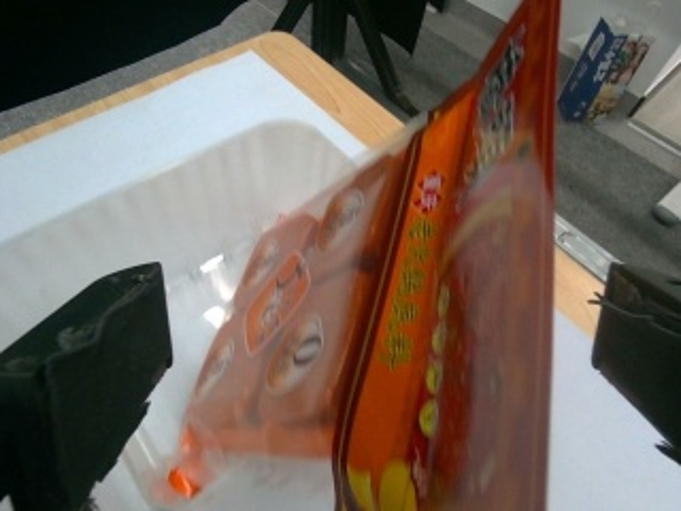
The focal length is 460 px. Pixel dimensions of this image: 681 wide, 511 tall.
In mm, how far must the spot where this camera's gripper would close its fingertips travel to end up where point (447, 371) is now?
32

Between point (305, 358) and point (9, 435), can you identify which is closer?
point (9, 435)

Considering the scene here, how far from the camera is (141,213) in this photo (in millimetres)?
258

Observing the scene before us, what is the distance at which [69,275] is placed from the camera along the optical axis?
0.248 metres

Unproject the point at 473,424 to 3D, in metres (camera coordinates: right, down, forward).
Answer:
(0.030, 0.038, 0.102)

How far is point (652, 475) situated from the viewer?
267 mm

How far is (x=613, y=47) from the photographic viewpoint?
1199mm

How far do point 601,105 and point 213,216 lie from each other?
1414mm

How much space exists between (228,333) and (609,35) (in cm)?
136.3

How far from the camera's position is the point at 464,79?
58.52 inches

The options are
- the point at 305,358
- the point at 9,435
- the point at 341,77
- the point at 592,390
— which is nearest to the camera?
the point at 9,435

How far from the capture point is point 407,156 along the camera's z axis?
0.208 metres

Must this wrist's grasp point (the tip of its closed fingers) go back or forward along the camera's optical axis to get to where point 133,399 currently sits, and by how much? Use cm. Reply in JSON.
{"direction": "back", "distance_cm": 3.7}

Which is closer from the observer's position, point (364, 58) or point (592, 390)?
point (592, 390)

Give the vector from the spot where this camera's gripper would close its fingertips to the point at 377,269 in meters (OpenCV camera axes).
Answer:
(0.005, -0.003, 0.065)

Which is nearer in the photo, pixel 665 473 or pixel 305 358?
pixel 305 358

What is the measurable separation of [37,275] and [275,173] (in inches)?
5.78

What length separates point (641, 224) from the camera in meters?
1.192

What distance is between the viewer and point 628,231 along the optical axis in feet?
3.864

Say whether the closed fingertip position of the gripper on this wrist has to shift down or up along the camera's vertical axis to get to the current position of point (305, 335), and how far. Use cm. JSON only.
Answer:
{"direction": "down", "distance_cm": 2.4}

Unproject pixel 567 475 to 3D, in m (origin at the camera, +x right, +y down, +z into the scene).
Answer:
(0.131, 0.127, 0.264)

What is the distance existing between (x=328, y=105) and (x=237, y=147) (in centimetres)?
20.0

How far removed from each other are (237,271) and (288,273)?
0.090 meters

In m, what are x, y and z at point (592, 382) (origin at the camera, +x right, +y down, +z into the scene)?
(0.163, 0.082, 0.296)

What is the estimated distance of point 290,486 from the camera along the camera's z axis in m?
0.252

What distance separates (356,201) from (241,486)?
0.167 metres

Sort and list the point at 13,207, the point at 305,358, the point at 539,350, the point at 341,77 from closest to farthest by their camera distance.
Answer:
the point at 539,350 < the point at 305,358 < the point at 13,207 < the point at 341,77
